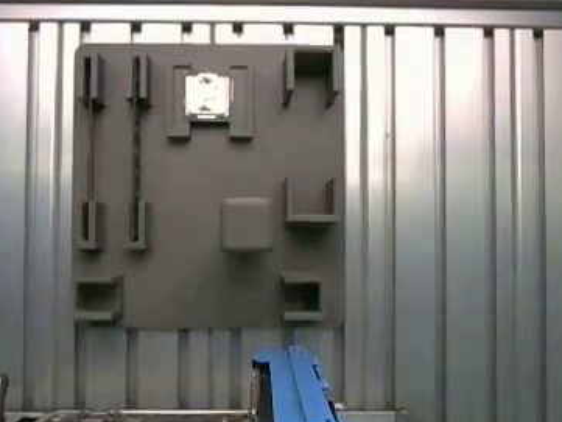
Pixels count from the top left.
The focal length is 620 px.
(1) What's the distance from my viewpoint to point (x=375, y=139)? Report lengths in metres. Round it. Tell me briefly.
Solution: Point (x=375, y=139) lies at roughly 0.49 m from the camera.
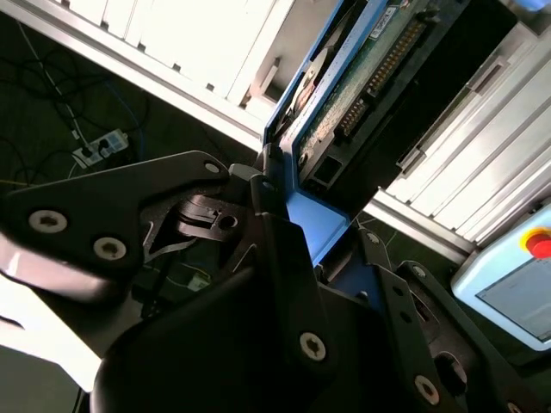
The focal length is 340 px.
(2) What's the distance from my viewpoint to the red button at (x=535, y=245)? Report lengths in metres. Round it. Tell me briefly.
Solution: The red button at (x=535, y=245) lies at roughly 0.40 m from the camera.
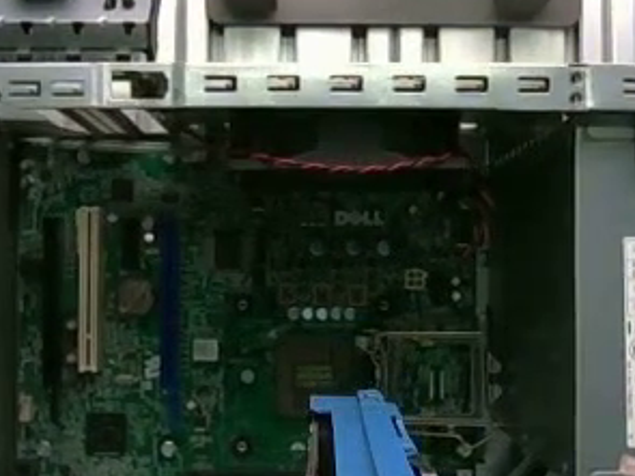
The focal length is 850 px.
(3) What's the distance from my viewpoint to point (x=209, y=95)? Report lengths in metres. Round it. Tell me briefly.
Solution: Point (x=209, y=95) lies at roughly 0.30 m from the camera.
